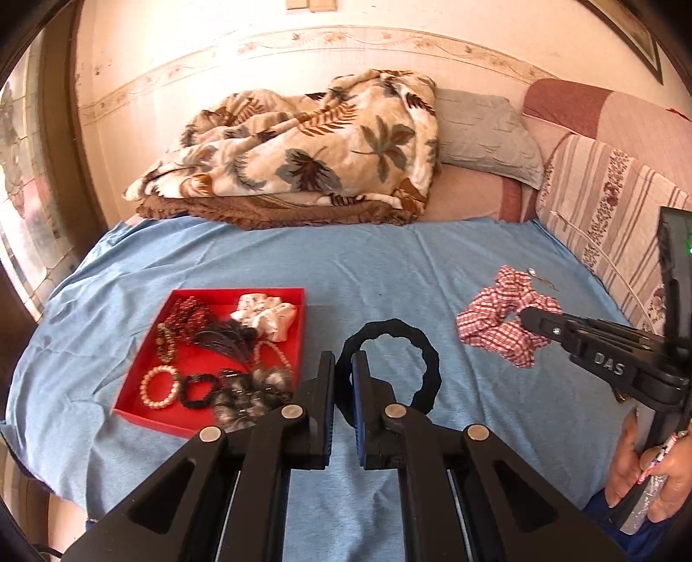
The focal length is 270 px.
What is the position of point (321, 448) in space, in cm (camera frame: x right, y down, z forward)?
(-0.7, 4.6, 6.7)

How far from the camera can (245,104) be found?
65.1 cm

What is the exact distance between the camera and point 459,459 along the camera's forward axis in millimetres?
61

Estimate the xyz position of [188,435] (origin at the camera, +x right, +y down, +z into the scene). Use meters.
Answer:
(-0.171, 0.160, 0.223)

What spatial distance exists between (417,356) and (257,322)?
21.8 centimetres

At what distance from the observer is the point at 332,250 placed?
54.2 centimetres

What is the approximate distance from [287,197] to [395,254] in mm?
285

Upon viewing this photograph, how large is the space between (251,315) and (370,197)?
1.358 ft

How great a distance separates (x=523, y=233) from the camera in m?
0.617

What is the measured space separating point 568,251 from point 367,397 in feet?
2.520

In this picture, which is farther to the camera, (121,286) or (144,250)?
(144,250)

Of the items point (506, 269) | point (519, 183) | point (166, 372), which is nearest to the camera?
point (506, 269)

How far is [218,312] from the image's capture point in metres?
0.394

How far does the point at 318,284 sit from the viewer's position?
1.500 feet

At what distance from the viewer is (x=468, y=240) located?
22.73 inches

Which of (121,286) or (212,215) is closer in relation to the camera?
(121,286)

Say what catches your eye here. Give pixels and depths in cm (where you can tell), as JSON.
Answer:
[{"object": "black hair band", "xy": [425, 367]}, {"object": "red tray", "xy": [129, 410]}, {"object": "white scrunchie", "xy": [266, 316], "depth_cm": 33.5}, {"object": "leaf-print blanket", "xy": [302, 147], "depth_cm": 52.9}, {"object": "grey pillow", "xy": [485, 129], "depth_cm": 55.0}]

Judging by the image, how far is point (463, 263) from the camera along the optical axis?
19.86 inches
